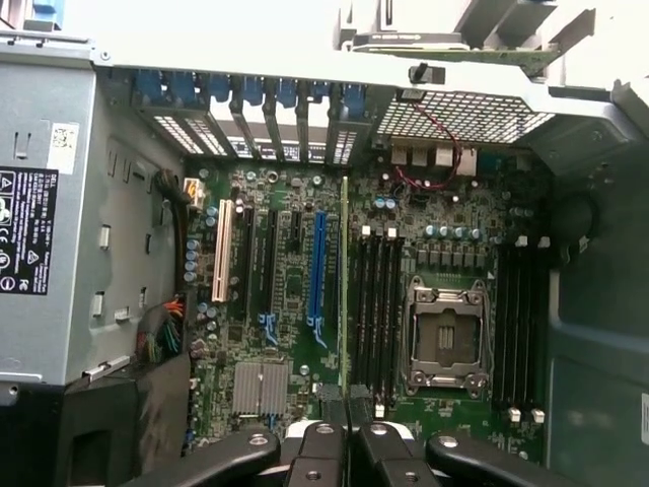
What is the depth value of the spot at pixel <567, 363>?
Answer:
Approx. 12.8 inches
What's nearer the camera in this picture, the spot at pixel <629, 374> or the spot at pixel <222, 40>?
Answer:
The spot at pixel <222, 40>
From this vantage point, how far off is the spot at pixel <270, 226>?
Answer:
Approx. 13.7 inches
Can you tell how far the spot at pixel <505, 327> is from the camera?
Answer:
Approx. 13.8 inches
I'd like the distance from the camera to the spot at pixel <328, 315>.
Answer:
Approx. 13.7 inches
